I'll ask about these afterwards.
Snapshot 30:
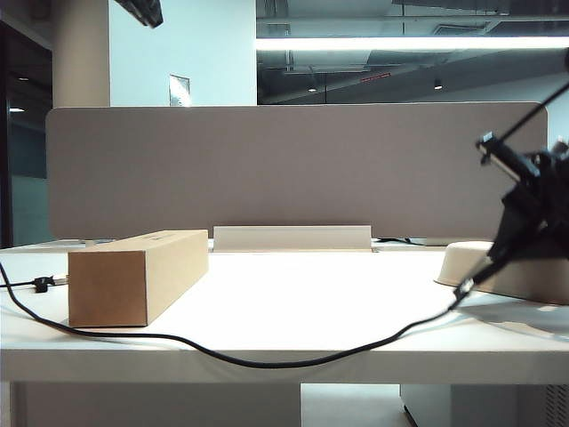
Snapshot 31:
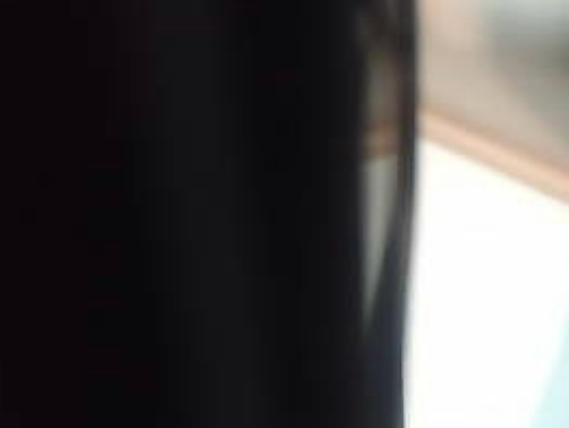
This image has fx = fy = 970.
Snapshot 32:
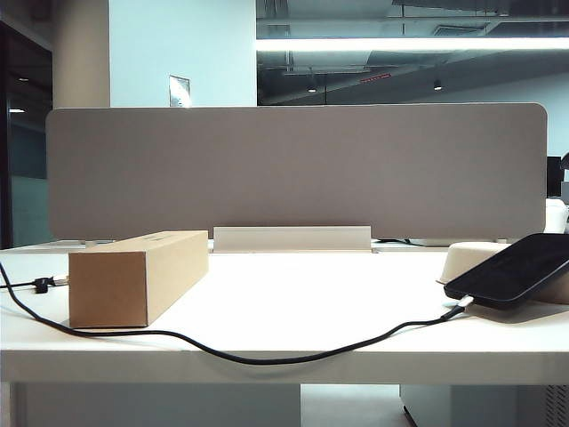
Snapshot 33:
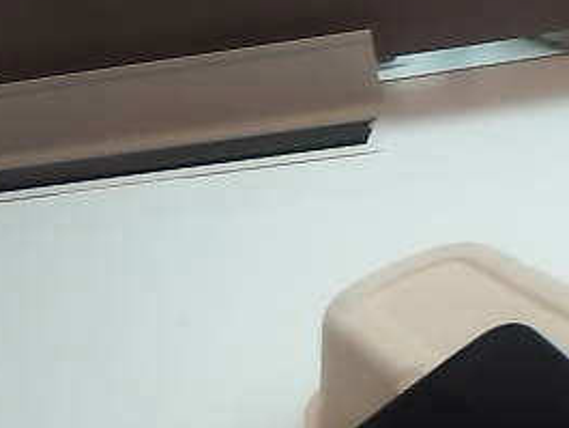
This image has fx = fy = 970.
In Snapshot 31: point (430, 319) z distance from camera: 17.8 centimeters
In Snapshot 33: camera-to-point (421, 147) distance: 65.6 centimeters
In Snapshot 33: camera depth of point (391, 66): 81.8 centimeters
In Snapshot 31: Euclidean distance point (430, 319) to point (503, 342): 1.9 centimeters
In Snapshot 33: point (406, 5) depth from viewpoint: 75.4 centimeters
